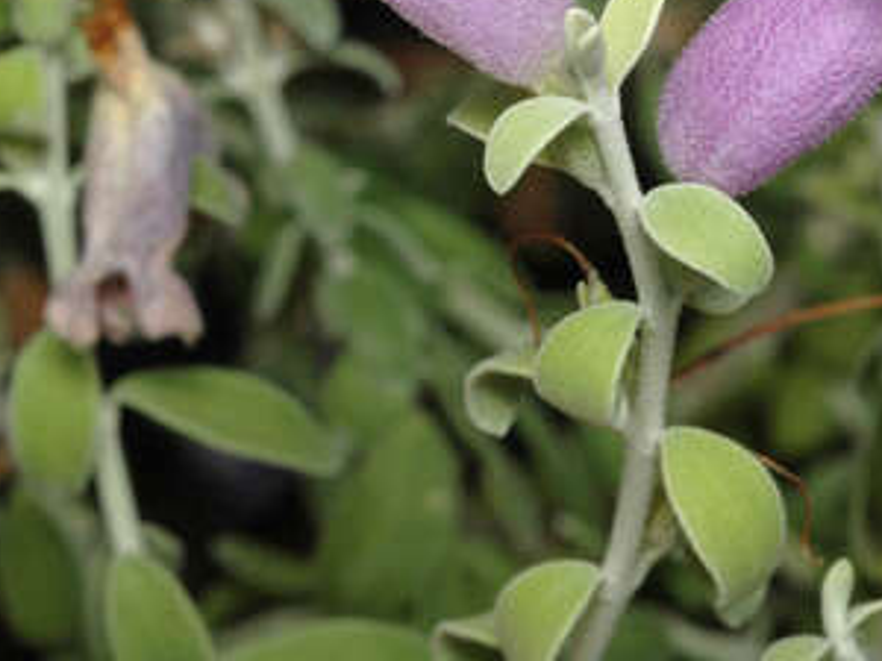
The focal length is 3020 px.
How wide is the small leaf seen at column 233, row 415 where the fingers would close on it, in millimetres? 4 millimetres.
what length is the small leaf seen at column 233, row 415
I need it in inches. 0.5 inches.
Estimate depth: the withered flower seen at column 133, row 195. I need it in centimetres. 15.6 centimetres.
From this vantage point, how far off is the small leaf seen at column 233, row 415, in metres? 0.163 metres.
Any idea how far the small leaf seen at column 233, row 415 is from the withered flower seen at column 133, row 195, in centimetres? 1.4 centimetres.
